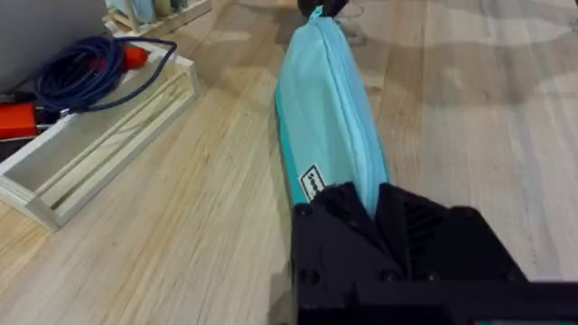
(1) i need the depth for the surface at (556, 41)
I need it in cm. Tell me briefly.
Solution: Depth: 46.3 cm.
(2) How far apart are the surface at (265, 282) and the surface at (144, 218) in real space, point to point? I need it in cm. Tell me briefly.
Solution: Just about 10.9 cm.
(3) Compute the depth of the surface at (265, 263) in camera coordinates. I need it in cm. Answer in a sentence.
Solution: It's about 24.6 cm away.
(4) How much distance separates the camera from the surface at (139, 217)? I need it in cm. Tell me briefly.
Solution: Approximately 26.2 cm.
(5) Depth estimate for the surface at (444, 118), please. I need it in cm. Tell me briefly.
Solution: 35.3 cm, roughly.
(6) I need to know which is nearer the camera, the surface at (265, 282) or the surface at (483, 17). Answer in a sentence.
Solution: The closer one is the surface at (265, 282).
(7) From the camera, how far is the surface at (144, 218)? I need it in cm. Tell me briefly.
Solution: Approximately 26.1 cm.
(8) dist the surface at (556, 41) to the surface at (444, 118)? I need it in cm. Tell me briefly.
Solution: Looks like 26.8 cm.
